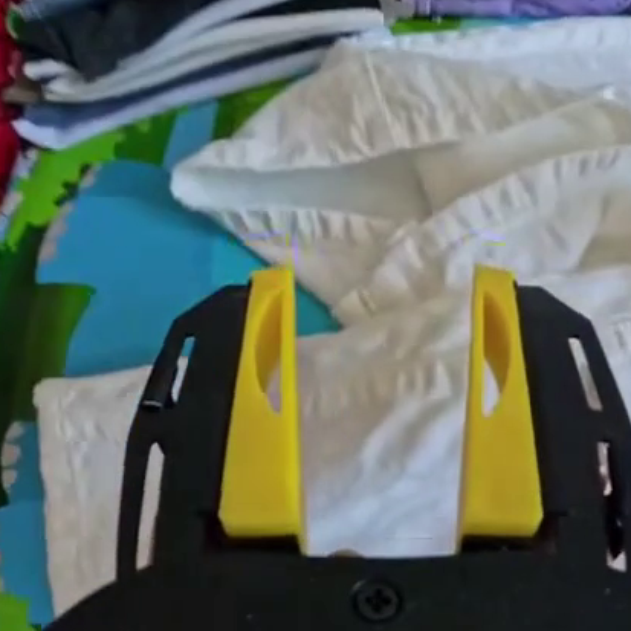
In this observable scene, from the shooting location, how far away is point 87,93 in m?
0.444

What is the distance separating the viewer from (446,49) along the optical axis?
41.5 centimetres

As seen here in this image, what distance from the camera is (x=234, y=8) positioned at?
39.0 cm

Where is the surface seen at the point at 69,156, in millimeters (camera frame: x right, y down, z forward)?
(-327, -193, 496)

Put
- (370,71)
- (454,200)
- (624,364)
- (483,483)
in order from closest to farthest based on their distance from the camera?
1. (483,483)
2. (624,364)
3. (454,200)
4. (370,71)

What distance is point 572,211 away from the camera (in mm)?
283

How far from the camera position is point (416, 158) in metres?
0.353

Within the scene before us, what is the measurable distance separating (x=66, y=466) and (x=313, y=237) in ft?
0.863

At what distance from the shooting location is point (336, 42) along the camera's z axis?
0.429 m

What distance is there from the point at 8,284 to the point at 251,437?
48.1 cm

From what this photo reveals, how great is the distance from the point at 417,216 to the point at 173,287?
0.725 feet

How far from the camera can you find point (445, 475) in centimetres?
23.3

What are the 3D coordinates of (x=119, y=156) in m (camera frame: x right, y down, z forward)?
(-0.240, -0.181, 0.473)

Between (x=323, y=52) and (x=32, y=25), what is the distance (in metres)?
0.347

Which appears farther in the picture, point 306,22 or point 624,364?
point 306,22

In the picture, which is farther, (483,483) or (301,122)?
(301,122)

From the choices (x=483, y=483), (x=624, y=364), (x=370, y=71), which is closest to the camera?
(x=483, y=483)

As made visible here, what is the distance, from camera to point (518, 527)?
6.0cm

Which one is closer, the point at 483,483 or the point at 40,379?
the point at 483,483

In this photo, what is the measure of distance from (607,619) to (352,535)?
22.4 centimetres

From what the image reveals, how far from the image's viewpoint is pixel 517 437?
7.2 centimetres

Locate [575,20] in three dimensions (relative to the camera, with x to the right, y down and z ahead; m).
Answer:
(0.326, -0.379, 0.403)

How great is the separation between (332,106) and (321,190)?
9.6cm
